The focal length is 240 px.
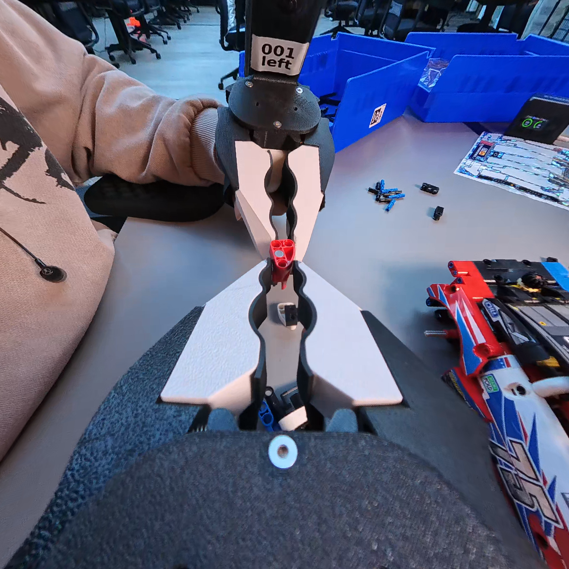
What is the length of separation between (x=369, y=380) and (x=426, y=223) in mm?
293

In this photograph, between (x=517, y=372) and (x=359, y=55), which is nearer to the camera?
(x=517, y=372)

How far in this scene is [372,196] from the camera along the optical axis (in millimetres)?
330

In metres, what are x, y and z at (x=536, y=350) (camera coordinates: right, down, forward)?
(0.143, 0.038, 0.135)

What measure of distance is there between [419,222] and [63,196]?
37.4cm

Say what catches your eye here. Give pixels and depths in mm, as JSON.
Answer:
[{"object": "sticker sheet", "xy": [517, 169], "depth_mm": 370}]

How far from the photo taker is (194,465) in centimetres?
4.7

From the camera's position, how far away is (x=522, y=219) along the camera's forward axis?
0.998 feet

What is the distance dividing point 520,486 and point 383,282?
161 mm

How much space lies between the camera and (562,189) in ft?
1.122

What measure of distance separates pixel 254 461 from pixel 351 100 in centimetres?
42.2

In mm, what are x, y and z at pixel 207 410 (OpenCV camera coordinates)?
(-20, 33, 62)

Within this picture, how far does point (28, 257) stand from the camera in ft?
0.576

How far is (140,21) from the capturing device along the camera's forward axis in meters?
3.571

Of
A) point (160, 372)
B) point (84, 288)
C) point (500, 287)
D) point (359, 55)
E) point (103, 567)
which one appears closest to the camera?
point (103, 567)

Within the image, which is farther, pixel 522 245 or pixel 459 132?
pixel 459 132

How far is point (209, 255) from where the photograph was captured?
0.260 m

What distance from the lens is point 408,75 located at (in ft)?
1.362
